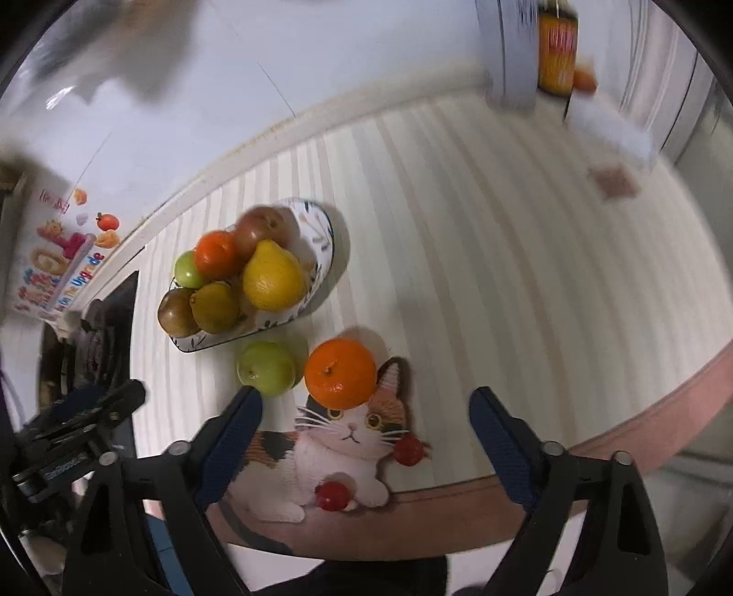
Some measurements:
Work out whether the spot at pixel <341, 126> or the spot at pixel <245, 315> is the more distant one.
the spot at pixel <341, 126>
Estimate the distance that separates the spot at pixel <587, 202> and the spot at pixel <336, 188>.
30.8 centimetres
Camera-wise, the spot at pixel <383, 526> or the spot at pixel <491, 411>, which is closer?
the spot at pixel <491, 411>
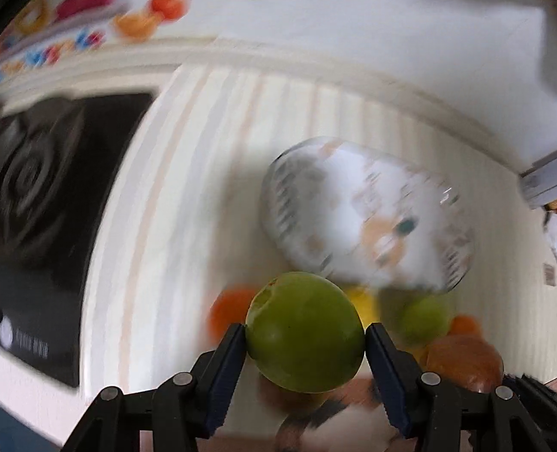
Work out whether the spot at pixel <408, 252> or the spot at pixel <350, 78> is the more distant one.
the spot at pixel <350, 78>
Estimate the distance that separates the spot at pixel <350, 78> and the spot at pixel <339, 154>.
15.2 centimetres
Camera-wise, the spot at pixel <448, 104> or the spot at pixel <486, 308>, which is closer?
the spot at pixel <486, 308>
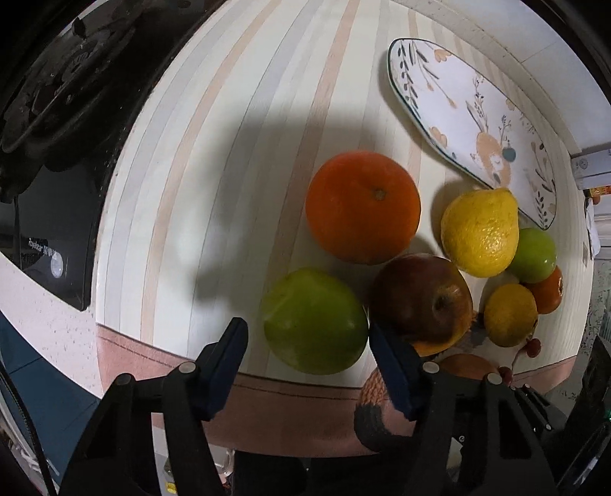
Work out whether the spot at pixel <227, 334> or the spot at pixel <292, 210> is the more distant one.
the spot at pixel <292, 210>
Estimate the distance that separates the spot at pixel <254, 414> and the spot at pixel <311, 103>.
23.5 centimetres
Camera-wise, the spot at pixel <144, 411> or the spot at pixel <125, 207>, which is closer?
the spot at pixel <144, 411>
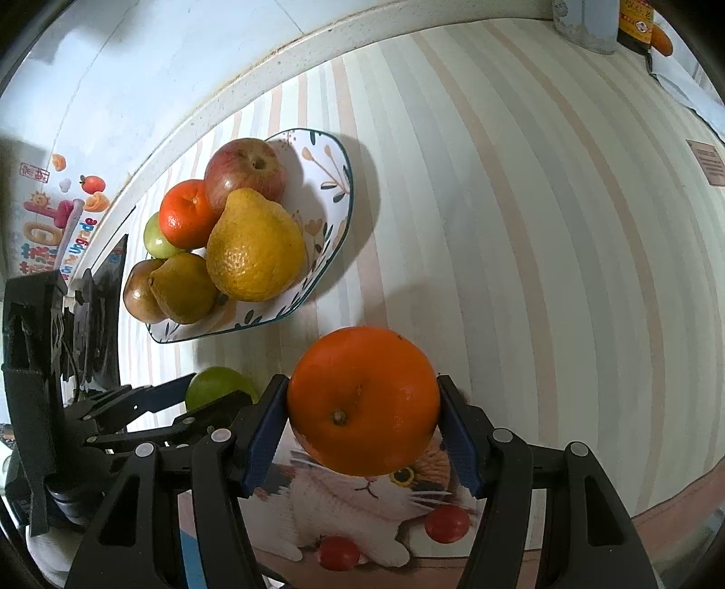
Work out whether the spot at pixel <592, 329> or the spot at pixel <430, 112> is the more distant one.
the spot at pixel <430, 112>
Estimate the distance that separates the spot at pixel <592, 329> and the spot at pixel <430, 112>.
18.9 centimetres
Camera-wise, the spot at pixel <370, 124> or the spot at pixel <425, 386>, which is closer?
the spot at pixel <425, 386>
